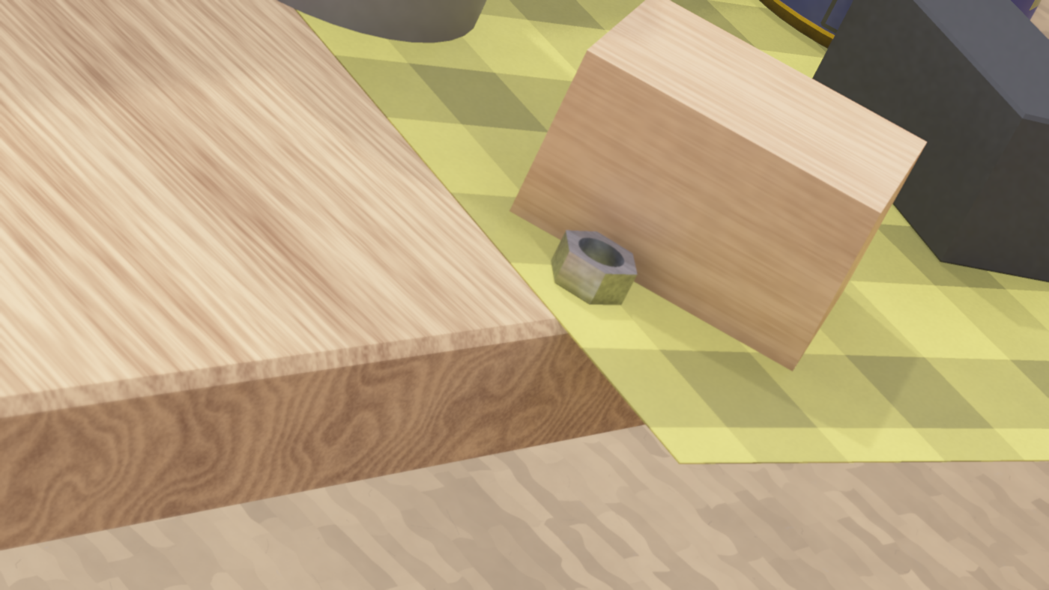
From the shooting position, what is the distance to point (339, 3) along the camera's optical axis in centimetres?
51.7

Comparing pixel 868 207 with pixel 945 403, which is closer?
pixel 868 207

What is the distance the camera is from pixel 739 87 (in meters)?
0.482

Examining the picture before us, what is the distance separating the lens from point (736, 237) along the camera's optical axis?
0.470m

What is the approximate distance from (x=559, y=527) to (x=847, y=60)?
1665 mm

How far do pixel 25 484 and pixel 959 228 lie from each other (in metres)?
0.228

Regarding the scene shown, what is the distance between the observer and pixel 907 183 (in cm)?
55.6

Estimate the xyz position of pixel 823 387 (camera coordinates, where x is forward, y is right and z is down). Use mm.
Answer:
(475, 52, 16)

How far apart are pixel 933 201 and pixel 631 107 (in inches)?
4.09

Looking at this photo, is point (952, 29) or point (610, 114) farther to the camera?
point (952, 29)

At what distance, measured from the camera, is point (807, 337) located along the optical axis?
472 mm

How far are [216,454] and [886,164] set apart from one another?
5.53 inches

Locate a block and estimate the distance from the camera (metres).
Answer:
[718,175], 0.467 metres

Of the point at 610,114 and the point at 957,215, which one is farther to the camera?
the point at 957,215

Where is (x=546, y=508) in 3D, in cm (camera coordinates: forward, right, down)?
(224.4, 1.8, 17.7)

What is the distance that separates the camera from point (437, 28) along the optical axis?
1.738 feet

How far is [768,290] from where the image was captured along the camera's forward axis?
0.471m

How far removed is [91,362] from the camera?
38.5 centimetres
